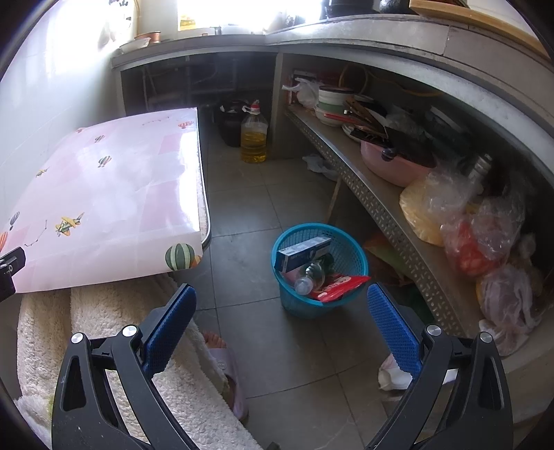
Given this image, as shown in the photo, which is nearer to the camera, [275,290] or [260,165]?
[275,290]

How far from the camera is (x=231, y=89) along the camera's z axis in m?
1.278

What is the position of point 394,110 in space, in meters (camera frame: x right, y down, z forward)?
(0.436, -0.465, 0.666)

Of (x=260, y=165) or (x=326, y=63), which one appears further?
(x=260, y=165)

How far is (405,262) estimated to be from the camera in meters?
0.415

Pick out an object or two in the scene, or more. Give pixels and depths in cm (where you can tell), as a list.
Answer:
- blue basket (350, 242): 58.1 cm
- crumpled white scrap (391, 376): 43.8 cm
- clear plastic bottle (310, 277)
- metal shelf (377, 204): 48.7 cm
- tiled floor (242, 208): 93.5 cm
- red wrapper (338, 286): 51.0 cm

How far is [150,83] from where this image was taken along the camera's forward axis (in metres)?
1.134

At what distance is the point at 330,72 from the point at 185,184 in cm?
108.0

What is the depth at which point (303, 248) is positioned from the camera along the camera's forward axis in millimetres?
521

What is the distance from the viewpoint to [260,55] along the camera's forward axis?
1093mm

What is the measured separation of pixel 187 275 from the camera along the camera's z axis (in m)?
0.675

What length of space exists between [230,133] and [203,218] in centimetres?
119.2

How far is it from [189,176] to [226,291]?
0.476m

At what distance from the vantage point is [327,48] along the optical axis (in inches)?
17.24

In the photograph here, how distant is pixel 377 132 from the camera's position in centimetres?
50.2

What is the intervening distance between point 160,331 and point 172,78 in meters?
1.790

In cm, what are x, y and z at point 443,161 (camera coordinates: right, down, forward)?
(53.0, -21.9, 53.4)
